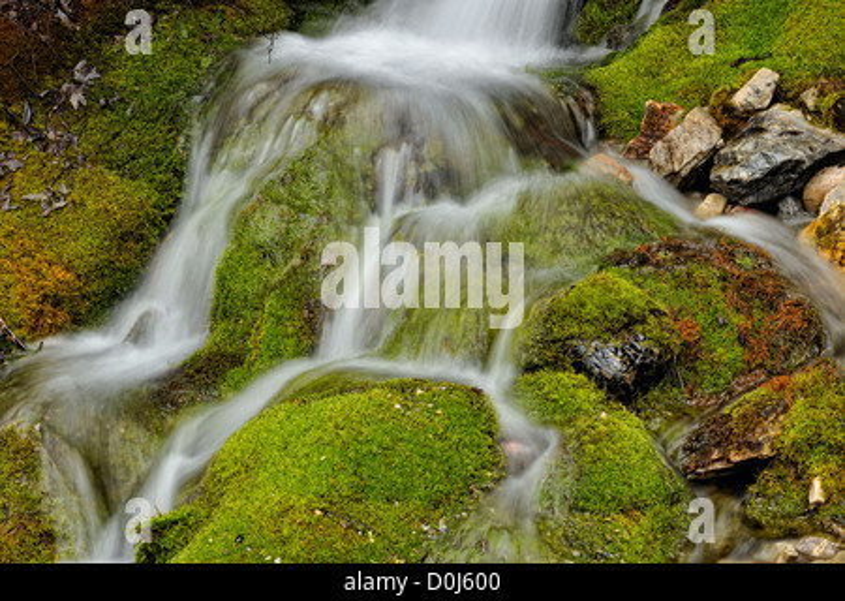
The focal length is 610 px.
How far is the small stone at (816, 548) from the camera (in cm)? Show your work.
Endpoints: (795, 551), (844, 549)
Actual span: about 38.4 cm
Span in the image = sqrt((844 - 795)^2 + (551 - 549)^2) = 49 px
Depth = focal length * actual span / span in the image = 610 * 38.4 / 49 = 478.0 cm
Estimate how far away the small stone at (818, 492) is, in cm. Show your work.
Endpoints: (813, 477), (821, 505)
Actual span: about 24.2 cm
Span in the image = sqrt((821 - 813)^2 + (505 - 477)^2) = 29 px
Depth = focal length * actual span / span in the image = 610 * 24.2 / 29 = 509.0 cm
